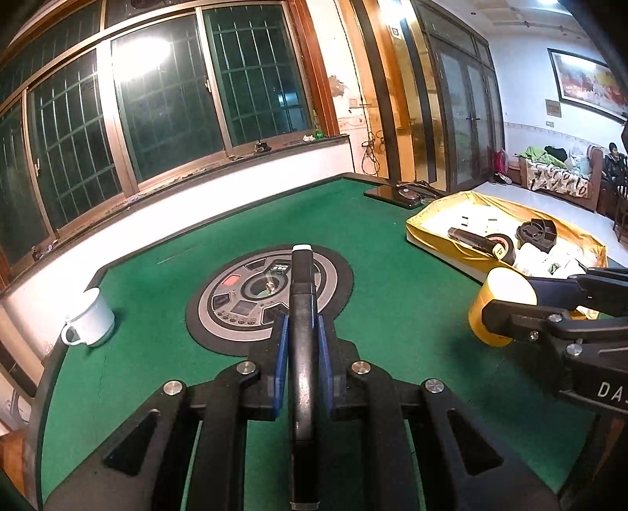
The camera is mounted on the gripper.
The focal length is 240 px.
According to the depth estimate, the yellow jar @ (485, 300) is 105 millimeters from the camera.
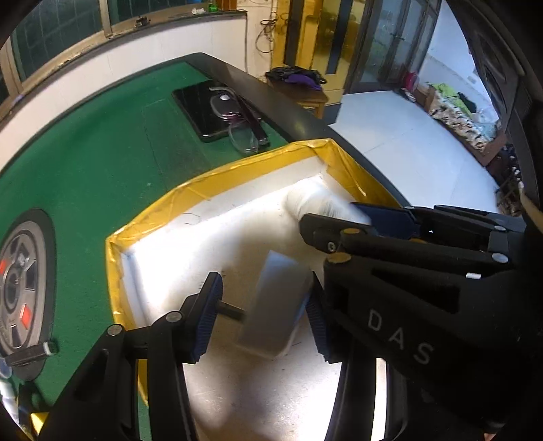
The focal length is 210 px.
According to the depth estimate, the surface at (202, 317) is 76 millimeters from the camera.
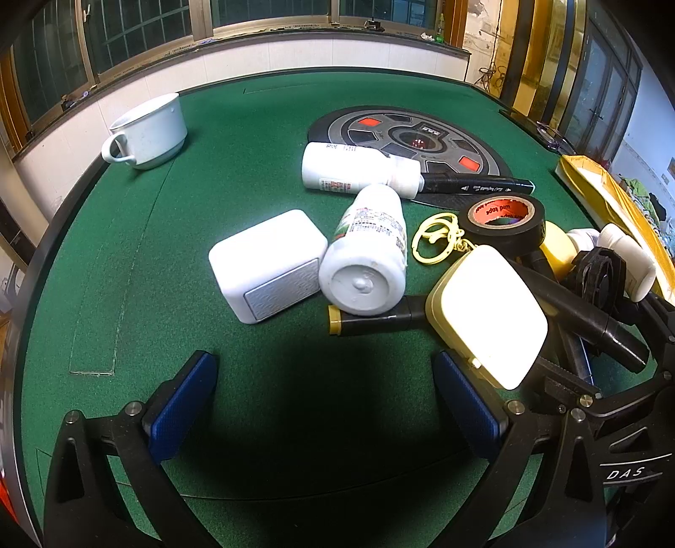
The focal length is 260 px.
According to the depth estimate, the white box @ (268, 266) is 97 millimeters from the camera.
